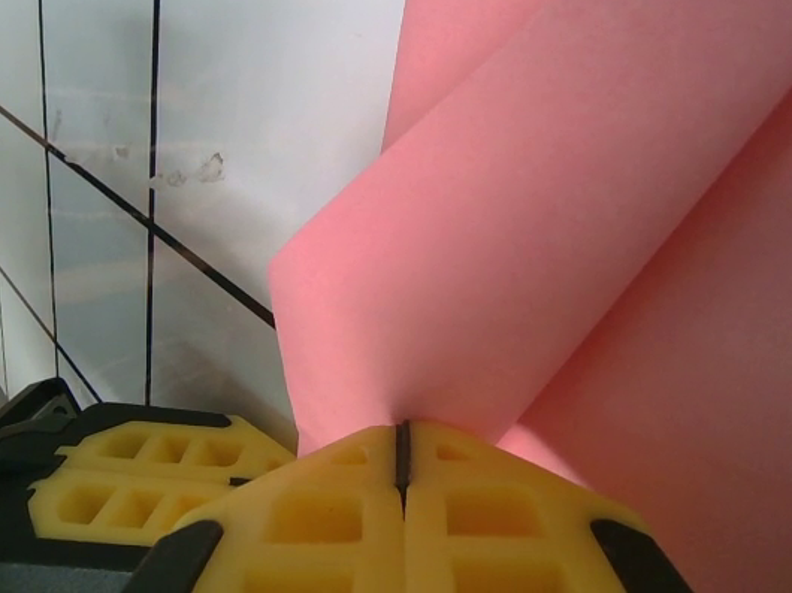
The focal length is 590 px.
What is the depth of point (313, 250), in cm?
10.0
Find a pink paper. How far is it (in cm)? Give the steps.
Pixel: (453, 278)
Endpoints: (484, 63), (663, 241)
Apparent span = √((663 − 484)² + (241 − 63)²) = 252 px
True span ≈ 3.3 cm
Depth = focal length × true span / apparent span = 590 × 3.3 / 252 = 7.7 cm
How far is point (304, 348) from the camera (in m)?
0.108
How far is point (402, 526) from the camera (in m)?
0.063
